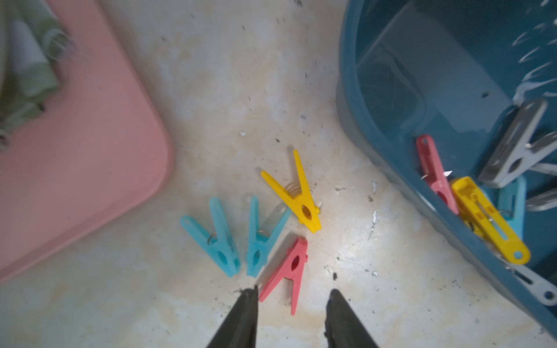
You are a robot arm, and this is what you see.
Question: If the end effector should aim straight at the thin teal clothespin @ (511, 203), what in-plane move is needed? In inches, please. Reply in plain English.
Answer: For the TCP to aim directly at the thin teal clothespin @ (511, 203), the required in-plane correction is 6.2 in to the right and 0.6 in up.

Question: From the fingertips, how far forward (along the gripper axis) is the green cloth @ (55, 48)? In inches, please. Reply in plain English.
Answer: In the pointing direction, the distance still to close between the jaws and the green cloth @ (55, 48) is 3.6 in.

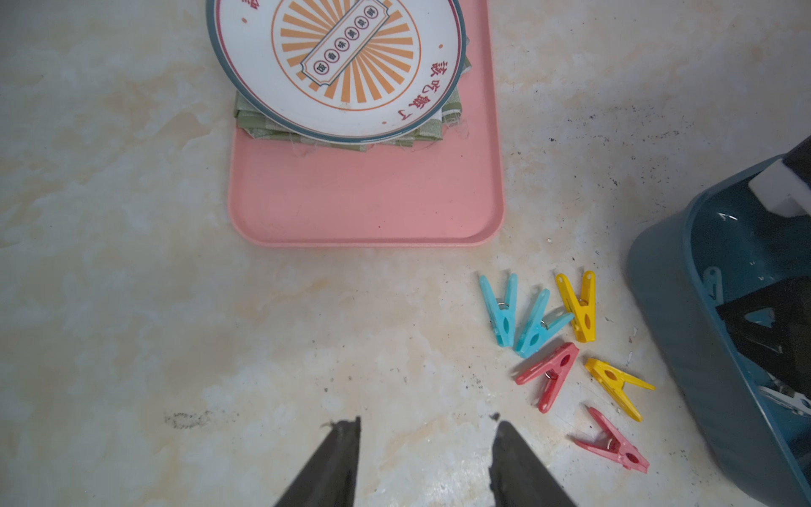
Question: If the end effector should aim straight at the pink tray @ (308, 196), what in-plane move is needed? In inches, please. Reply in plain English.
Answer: For the TCP to aim directly at the pink tray, the required in-plane correction is 3.4 in to the left and 1.2 in up.

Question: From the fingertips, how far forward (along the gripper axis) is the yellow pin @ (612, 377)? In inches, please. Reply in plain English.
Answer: In the pointing direction, the distance still to close between the jaws and the yellow pin @ (612, 377) is 4.0 in.

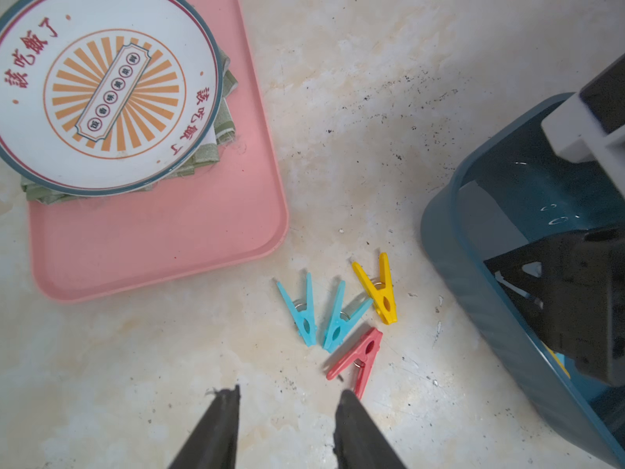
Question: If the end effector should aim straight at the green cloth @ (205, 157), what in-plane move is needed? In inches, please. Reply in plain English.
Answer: For the TCP to aim directly at the green cloth, the required in-plane correction is 2.5 in to the left and 1.9 in up.

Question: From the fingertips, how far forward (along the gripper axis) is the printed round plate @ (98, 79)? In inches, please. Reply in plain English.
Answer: In the pointing direction, the distance still to close between the jaws and the printed round plate is 8.4 in.

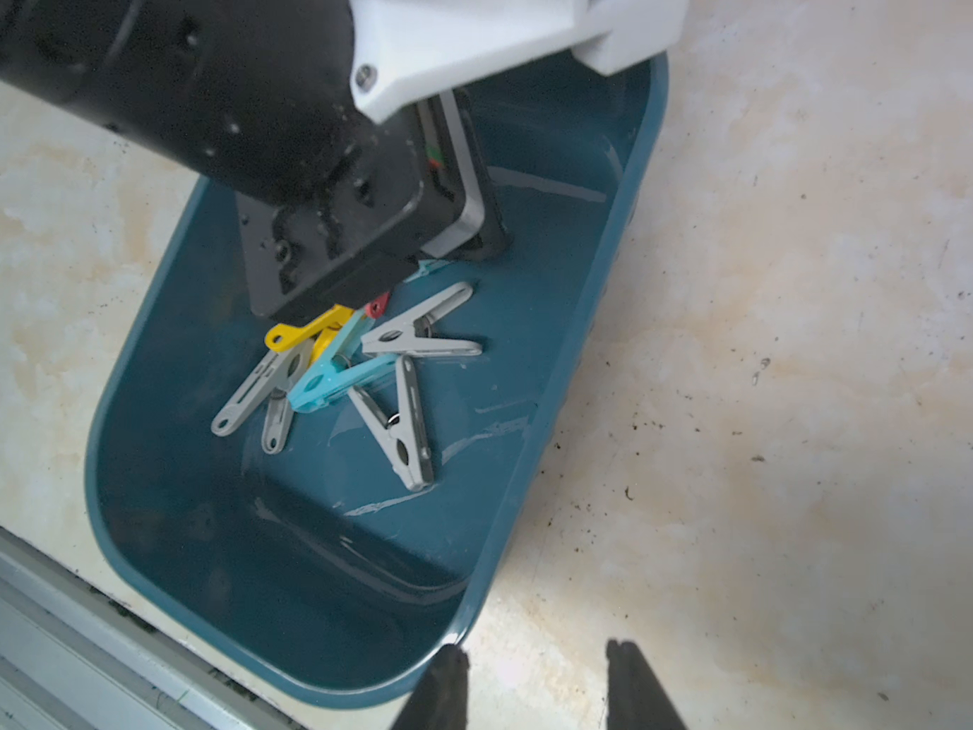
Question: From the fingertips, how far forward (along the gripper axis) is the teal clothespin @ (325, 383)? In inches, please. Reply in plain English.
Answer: In the pointing direction, the distance still to close between the jaws and the teal clothespin @ (325, 383) is 5.2 in.

